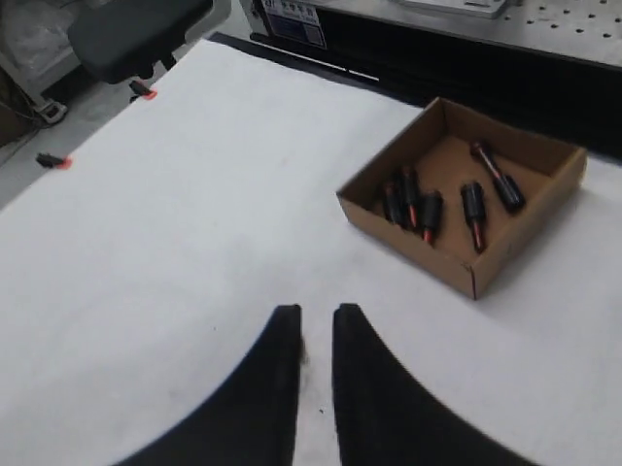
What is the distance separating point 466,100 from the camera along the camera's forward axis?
1.739ft

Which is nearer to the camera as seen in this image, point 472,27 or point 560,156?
point 560,156

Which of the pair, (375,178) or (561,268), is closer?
(561,268)

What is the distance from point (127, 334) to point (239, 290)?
0.405ft

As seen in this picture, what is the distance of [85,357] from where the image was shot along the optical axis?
482 millimetres

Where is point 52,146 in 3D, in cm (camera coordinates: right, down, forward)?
(-112.4, -28.9, 208.3)

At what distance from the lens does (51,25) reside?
204.4 cm

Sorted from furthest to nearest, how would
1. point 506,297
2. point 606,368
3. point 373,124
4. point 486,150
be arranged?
1. point 373,124
2. point 486,150
3. point 506,297
4. point 606,368

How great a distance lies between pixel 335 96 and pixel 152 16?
3.805 ft

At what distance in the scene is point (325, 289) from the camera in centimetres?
44.3

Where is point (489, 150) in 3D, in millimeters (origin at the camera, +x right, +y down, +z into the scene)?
(173, -60, 466)

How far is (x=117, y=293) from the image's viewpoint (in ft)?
1.706

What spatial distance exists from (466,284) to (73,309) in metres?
0.415

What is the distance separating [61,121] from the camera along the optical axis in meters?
2.186

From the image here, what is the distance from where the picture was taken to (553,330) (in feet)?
1.188

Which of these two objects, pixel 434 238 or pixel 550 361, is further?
pixel 434 238

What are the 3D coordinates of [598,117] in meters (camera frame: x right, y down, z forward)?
(0.273, -0.090, 0.457)

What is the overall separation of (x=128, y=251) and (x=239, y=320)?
185 millimetres

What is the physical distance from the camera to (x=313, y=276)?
45.7 cm

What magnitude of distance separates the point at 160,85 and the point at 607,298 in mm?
655

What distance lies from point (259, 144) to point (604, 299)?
39.9 cm

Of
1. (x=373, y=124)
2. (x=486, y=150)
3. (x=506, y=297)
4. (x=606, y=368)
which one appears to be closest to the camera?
(x=606, y=368)

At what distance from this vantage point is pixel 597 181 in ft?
1.397
